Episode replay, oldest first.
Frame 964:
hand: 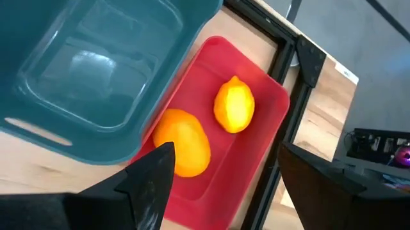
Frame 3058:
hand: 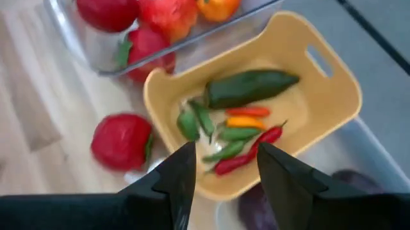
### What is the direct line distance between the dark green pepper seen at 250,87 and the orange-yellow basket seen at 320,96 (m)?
approx 0.089 metres

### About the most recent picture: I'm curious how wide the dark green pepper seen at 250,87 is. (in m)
Maybe 0.041 metres.

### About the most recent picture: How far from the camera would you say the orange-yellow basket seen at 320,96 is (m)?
Roughly 0.259 metres.

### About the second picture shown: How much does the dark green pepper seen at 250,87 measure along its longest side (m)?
0.129 metres, roughly.

